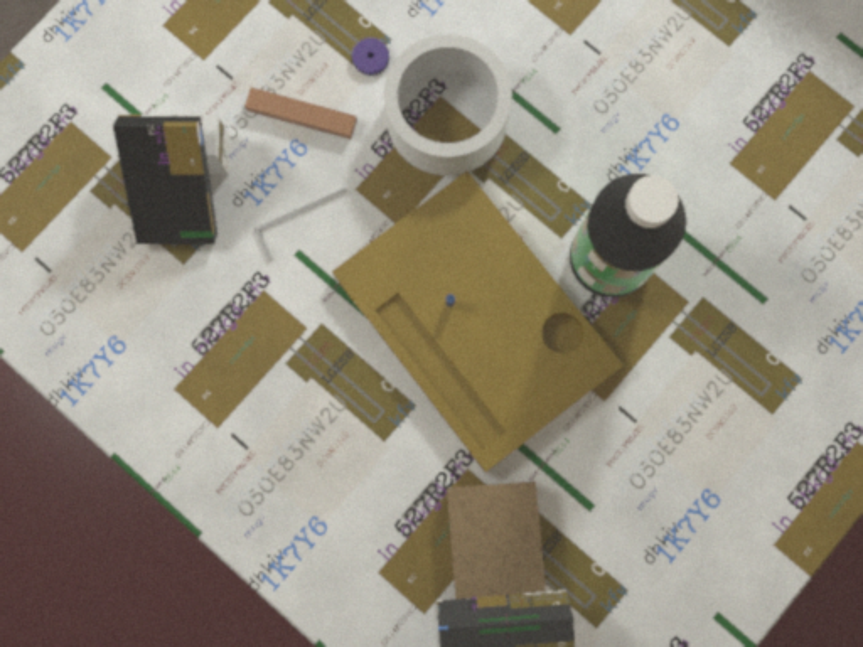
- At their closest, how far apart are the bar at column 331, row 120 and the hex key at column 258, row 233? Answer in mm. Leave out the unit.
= 39
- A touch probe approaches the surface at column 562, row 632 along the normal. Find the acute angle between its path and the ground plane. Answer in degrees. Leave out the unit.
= 66
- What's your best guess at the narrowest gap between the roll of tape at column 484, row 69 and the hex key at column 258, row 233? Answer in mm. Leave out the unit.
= 51
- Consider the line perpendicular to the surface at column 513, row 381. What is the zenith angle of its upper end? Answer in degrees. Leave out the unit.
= 0
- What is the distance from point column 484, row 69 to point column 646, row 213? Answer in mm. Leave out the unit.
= 221
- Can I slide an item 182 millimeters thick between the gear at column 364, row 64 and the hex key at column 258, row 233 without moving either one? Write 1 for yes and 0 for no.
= 0
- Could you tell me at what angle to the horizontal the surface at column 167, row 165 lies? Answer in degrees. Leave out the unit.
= 45
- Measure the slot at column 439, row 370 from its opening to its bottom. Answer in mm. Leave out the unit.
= 5
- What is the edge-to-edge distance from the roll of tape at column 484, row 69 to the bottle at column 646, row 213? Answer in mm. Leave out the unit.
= 90
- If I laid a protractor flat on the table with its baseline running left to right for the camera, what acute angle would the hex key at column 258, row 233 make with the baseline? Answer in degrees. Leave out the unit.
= 25
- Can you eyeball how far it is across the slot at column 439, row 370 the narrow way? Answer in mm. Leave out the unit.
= 22
